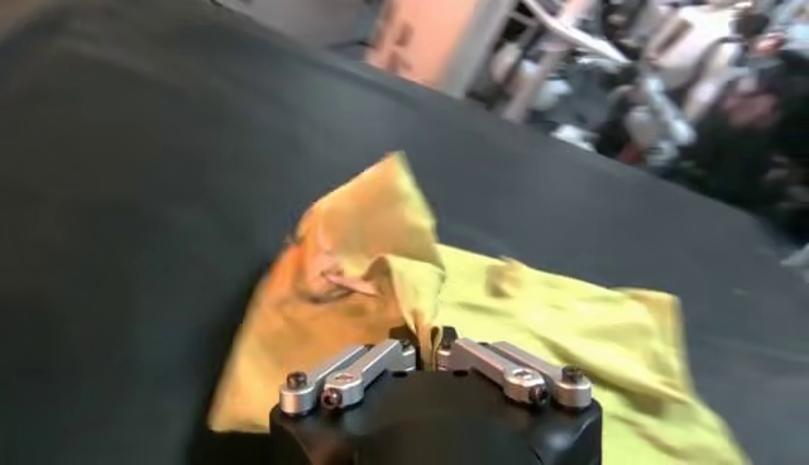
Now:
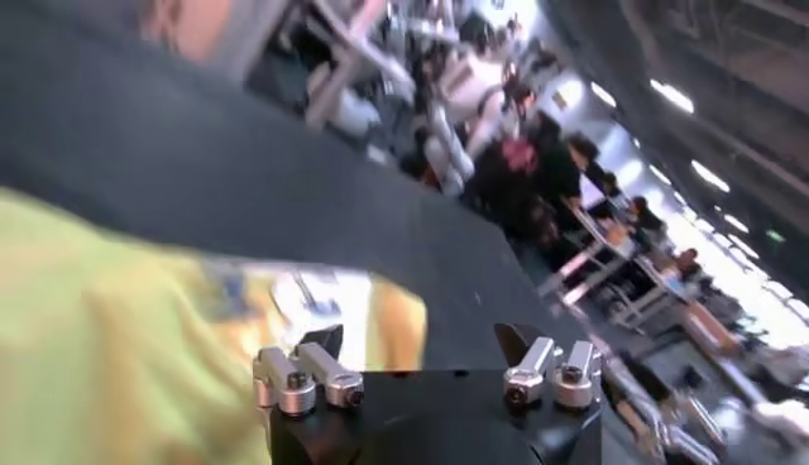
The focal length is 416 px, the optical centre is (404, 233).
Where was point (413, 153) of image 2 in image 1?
[608, 123]
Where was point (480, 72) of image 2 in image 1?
[703, 24]
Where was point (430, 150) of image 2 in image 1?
[634, 121]
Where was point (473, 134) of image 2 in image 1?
[691, 97]
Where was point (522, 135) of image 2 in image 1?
[758, 86]
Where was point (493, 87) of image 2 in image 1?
[719, 40]
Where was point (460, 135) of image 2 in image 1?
[674, 101]
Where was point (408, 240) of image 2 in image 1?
[666, 240]
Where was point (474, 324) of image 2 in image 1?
[740, 317]
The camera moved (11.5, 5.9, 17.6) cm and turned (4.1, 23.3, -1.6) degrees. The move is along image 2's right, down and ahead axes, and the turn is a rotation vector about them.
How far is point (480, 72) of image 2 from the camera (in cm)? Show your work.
In image 1: (703, 24)
Lens distortion: small
With the camera's turn undone = (703, 24) rotated by (-4.1, -23.3, 1.6) degrees = (495, 96)
Parallax in y = 96 - 72 = 24 px
Pixels from centre = 96 - 233 = -137 px
Depth = (focal length * move down - pixels from centre * move ahead) / parallax = (416 * 5.9 - (-137) * 17.6) / 24 = (2454.4 - (-2411.2)) / 24 = 4865.6 / 24 = 202.7 cm
